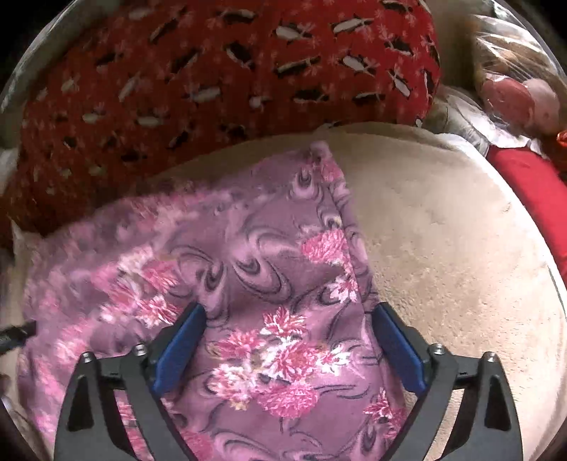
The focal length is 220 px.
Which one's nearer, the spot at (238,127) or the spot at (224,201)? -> spot at (224,201)
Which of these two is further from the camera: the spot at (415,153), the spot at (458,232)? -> spot at (415,153)
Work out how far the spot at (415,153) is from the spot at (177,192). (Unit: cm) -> 23.3
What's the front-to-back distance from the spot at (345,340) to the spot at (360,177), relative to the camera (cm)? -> 7.6
